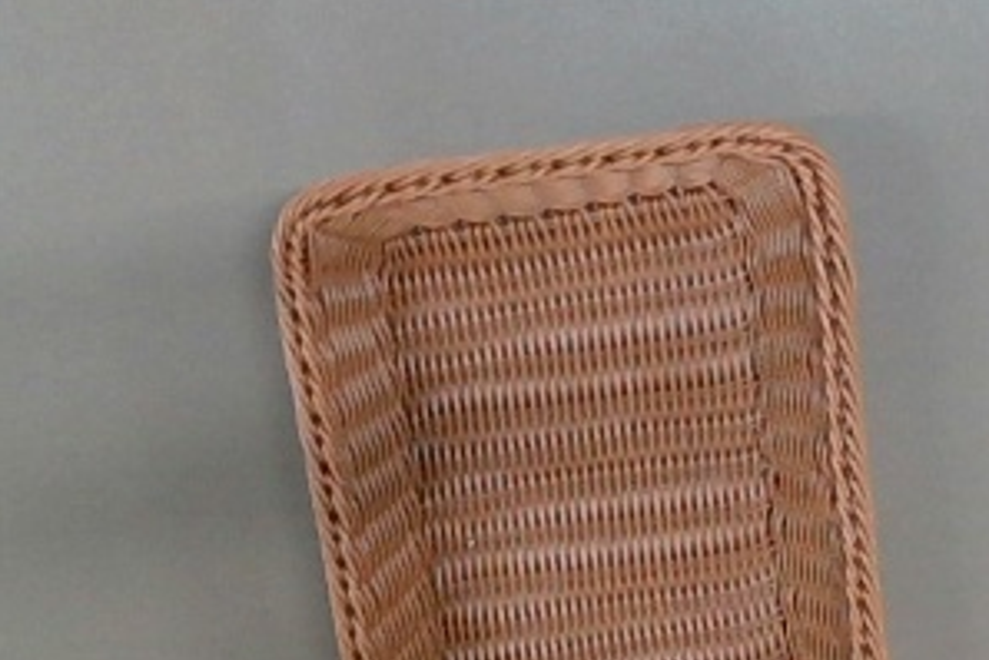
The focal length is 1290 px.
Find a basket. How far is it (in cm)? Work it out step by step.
Location: (579, 399)
Opposite edges: (323, 545), (863, 475)
Size in pixels = √((863 - 323)² + (545 - 475)²) = 545 px
Physical size ≈ 24.1 cm
Depth = focal length · physical size / size in pixels = 1290 · 24.1 / 545 = 57.0 cm
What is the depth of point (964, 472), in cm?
62.2
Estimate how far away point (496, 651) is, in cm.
64.1
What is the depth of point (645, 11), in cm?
58.5
